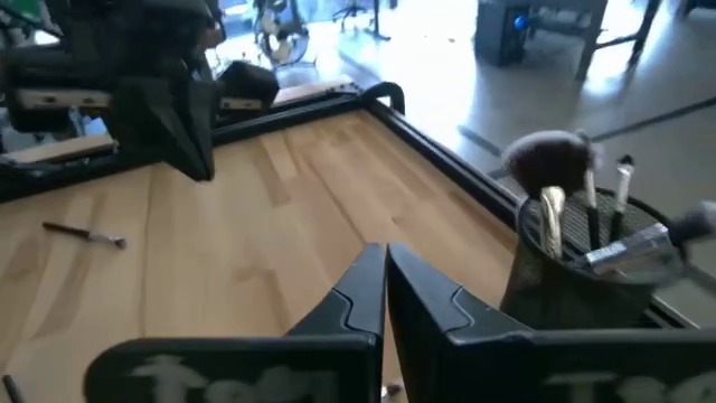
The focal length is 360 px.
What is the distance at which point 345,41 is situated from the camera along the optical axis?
168.12 inches

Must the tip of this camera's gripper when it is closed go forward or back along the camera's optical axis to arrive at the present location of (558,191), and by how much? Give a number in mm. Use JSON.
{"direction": "forward", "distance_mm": 133}

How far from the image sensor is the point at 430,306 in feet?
0.22

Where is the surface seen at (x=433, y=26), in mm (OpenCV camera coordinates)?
(893, -1979, 4160)

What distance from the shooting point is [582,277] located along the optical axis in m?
0.19

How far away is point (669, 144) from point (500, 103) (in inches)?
39.01

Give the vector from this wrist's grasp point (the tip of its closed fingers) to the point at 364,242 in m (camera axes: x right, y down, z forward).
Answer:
(-0.002, 0.025, 0.259)

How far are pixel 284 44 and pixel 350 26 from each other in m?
1.42

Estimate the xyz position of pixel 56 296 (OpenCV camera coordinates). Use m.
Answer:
(-0.287, 0.093, 0.345)

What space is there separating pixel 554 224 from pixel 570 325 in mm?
63

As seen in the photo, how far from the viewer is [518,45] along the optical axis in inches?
122.60

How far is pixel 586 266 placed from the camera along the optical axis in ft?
0.68

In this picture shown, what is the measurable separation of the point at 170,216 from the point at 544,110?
8.393 ft

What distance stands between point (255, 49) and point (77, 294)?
3.71m

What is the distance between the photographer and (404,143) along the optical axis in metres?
0.52

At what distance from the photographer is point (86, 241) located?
40.8 centimetres

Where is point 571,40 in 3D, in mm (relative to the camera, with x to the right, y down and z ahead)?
(1914, -1402, 3201)

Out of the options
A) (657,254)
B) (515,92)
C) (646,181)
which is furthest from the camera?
(515,92)

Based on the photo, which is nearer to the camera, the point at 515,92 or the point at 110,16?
the point at 110,16

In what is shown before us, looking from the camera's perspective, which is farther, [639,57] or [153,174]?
[639,57]

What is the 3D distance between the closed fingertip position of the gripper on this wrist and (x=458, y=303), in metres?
0.04

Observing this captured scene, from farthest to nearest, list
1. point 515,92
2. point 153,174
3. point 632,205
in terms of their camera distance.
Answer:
point 515,92 → point 153,174 → point 632,205

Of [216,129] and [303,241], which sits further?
[216,129]

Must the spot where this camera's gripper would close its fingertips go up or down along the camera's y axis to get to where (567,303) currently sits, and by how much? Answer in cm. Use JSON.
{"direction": "down", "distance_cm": 4.4}

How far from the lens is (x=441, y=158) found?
45.3 cm

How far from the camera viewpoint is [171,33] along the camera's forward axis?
0.26 m

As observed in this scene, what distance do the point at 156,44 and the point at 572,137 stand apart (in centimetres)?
29.5
